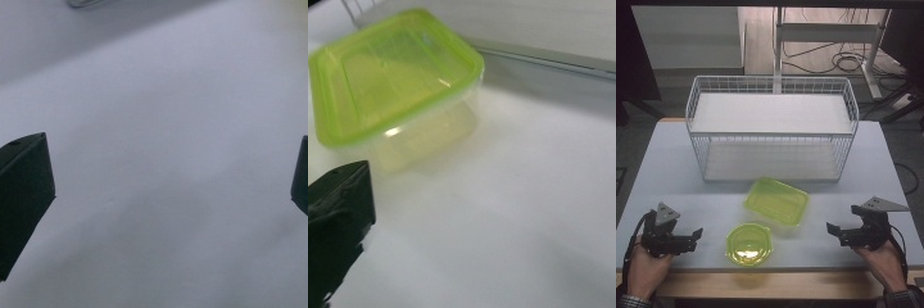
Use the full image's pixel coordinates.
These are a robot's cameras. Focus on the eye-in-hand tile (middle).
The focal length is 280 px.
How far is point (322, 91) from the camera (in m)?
0.19
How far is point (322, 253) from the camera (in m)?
0.06
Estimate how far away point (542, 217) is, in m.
0.16
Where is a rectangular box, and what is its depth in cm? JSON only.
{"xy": [397, 82], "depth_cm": 26.2}
